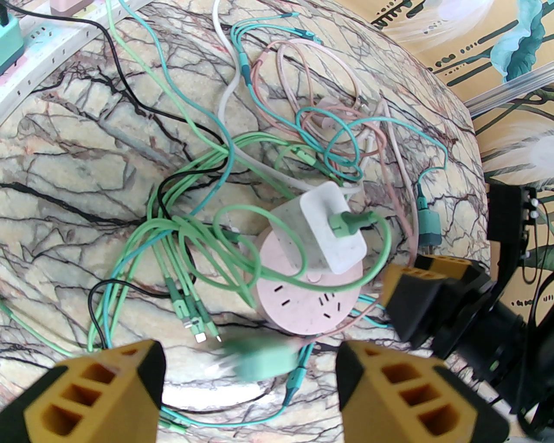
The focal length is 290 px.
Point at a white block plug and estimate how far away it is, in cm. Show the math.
Pixel: (317, 203)
Endpoints: (299, 195), (339, 274)
Size in pixels = sqrt((339 - 299)^2 + (274 - 195)^2) = 89 px
True size: about 5.4 cm
Distance = focal length * true size / size in pixels = 290 * 5.4 / 89 = 17.6 cm
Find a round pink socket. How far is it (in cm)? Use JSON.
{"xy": [298, 303], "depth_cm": 21.4}
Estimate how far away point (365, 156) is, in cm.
31.5
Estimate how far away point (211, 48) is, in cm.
26.0
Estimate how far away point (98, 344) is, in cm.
17.4
